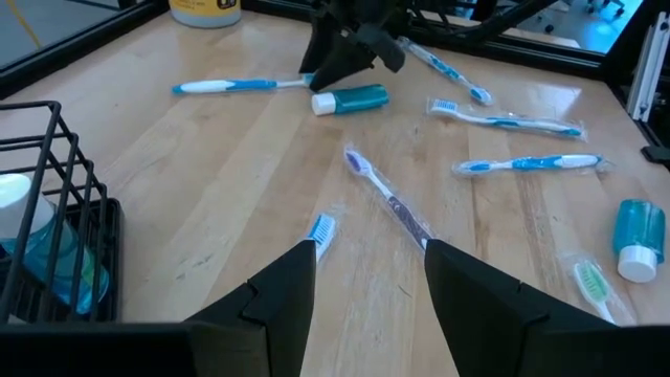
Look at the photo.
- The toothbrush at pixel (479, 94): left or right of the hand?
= right
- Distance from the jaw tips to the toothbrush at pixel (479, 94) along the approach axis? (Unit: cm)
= 37
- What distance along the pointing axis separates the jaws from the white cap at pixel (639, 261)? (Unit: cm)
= 13
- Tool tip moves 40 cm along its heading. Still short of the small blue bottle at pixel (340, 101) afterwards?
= no
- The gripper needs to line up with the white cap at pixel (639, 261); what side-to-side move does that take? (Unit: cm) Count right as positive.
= 22
